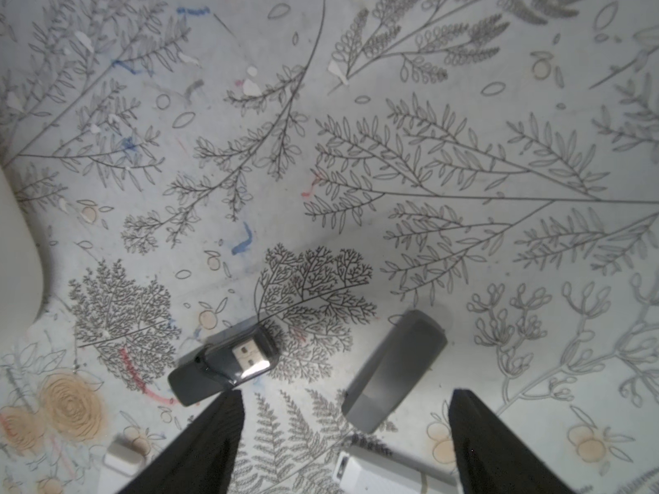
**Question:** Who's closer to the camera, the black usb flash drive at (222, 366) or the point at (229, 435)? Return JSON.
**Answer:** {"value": "point at (229, 435)"}

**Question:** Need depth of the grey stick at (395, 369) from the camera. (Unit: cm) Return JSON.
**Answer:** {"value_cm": 11.3}

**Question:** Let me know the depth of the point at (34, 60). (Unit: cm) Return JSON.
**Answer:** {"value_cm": 13.0}

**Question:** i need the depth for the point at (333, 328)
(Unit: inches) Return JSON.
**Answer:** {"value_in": 4.8}

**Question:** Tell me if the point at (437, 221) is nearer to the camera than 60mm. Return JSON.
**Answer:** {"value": false}

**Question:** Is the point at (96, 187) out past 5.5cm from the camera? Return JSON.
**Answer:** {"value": true}

